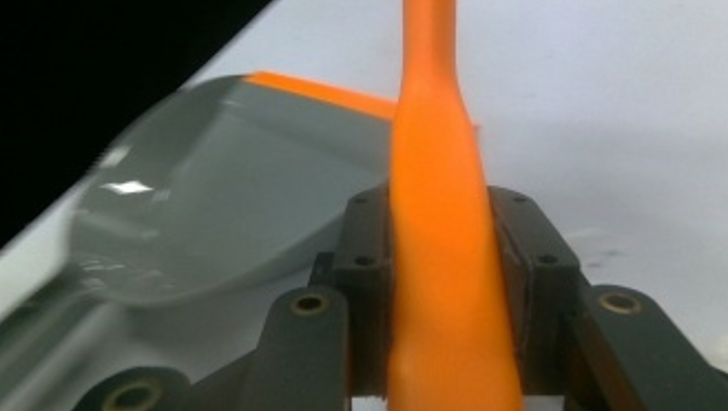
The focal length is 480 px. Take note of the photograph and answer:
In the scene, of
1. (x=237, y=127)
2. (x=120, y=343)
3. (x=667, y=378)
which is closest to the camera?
(x=667, y=378)

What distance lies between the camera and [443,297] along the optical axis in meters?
0.08

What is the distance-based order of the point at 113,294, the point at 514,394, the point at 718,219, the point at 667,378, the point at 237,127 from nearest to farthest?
the point at 667,378 → the point at 514,394 → the point at 718,219 → the point at 113,294 → the point at 237,127

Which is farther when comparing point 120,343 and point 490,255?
point 120,343

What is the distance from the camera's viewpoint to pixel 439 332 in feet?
0.25

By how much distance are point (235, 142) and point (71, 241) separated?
0.10m

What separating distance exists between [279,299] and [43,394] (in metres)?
0.21

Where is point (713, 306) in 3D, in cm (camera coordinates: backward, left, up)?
(-12.4, -9.5, -2.7)

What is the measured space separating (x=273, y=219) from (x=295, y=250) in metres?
0.05

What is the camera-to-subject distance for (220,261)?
221 millimetres

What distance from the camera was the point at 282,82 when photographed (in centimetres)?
29.6

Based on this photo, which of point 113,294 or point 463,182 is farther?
point 113,294

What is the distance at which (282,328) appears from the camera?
6.5cm

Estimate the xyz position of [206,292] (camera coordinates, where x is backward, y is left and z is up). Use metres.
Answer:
(-0.174, 0.055, -0.031)

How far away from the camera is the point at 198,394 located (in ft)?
0.21

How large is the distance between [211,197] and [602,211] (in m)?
0.19

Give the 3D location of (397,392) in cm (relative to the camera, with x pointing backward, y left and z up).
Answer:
(-7.3, -0.5, -2.8)

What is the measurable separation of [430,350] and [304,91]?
0.744ft

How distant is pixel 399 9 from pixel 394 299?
261mm

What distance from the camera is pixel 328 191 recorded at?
0.22 m

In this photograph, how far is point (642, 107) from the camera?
175mm

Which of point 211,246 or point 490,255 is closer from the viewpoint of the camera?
point 490,255

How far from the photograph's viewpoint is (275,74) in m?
0.31
